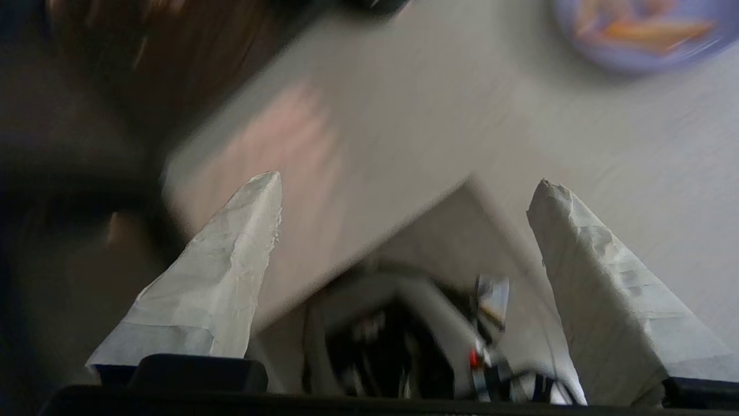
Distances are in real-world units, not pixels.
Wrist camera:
The straight-line distance between the spot at <472, 211> and the spot at <369, 59> is 22.3 cm.
Looking through the camera, the spot at <701, 260> is about 38.7 cm away.
Seen from the camera, the spot at <299, 187> lies at a depth of 48.1 cm.
The spot at <260, 85> lies at roughly 48.5 cm from the camera.
Checking the spot at <369, 59> against the spot at <143, 234>, the farther from the camera turns out to be the spot at <143, 234>.
The direct distance between the spot at <260, 85> and the spot at <299, 187> works out to 14.3 cm.
